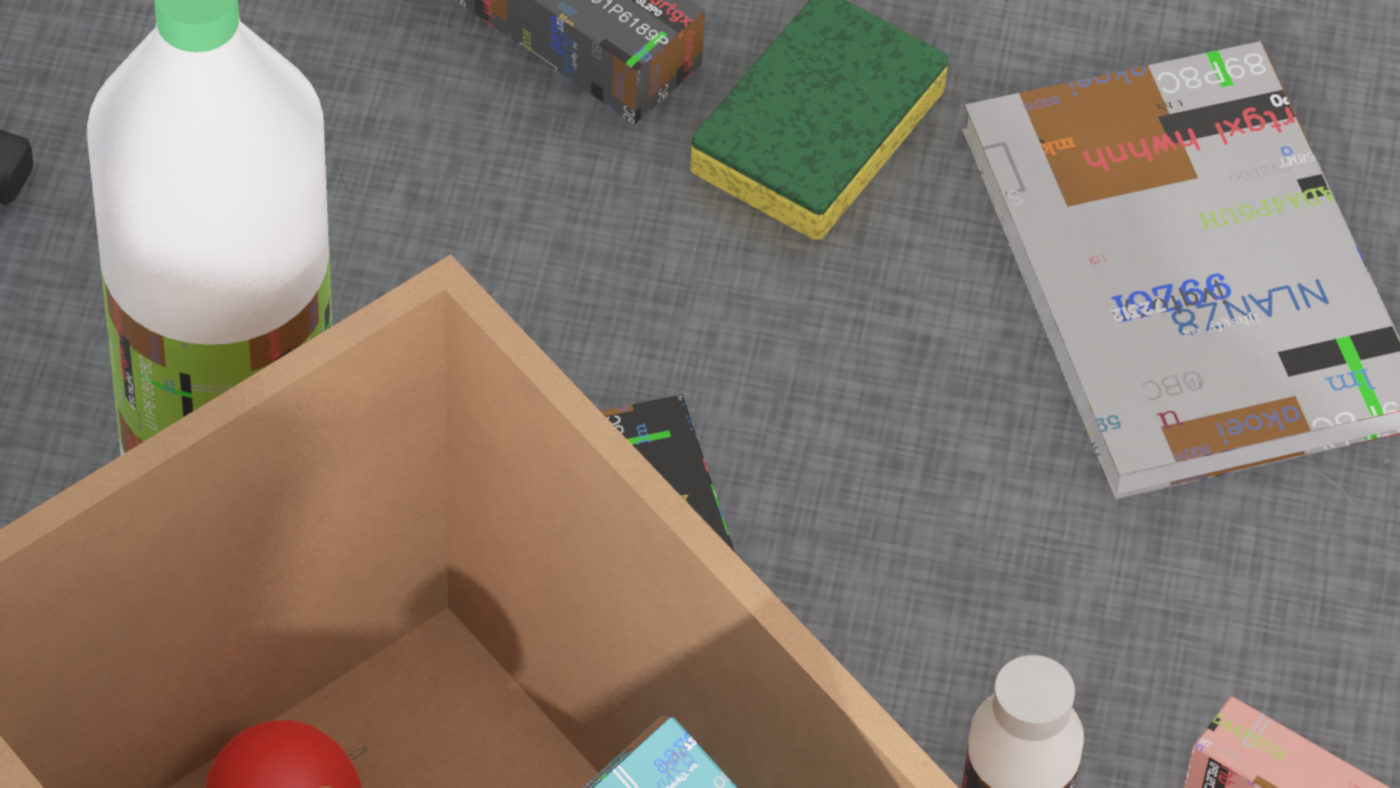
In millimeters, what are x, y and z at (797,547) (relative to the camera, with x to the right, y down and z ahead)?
(40, 63, 2011)

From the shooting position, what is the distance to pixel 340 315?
2070 millimetres

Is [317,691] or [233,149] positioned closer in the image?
[233,149]

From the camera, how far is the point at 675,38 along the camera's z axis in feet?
6.94

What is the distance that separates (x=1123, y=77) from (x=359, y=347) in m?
0.48

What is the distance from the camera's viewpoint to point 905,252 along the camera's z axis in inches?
82.69

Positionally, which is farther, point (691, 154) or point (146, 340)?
point (691, 154)

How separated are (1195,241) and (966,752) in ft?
0.87

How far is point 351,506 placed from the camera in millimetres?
1874

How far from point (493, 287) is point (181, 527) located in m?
0.32

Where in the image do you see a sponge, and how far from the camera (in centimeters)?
(818, 114), 211.1 centimeters

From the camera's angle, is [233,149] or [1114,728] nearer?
[233,149]

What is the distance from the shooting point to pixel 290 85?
1816 mm

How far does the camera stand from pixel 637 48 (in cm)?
211.0

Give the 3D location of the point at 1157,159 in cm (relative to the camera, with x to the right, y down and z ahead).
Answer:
(19.7, -10.1, 211.1)

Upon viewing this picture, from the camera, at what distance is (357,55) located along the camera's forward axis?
2.15 metres

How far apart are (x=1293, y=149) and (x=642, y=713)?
1.432 feet

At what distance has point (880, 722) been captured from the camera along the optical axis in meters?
1.71
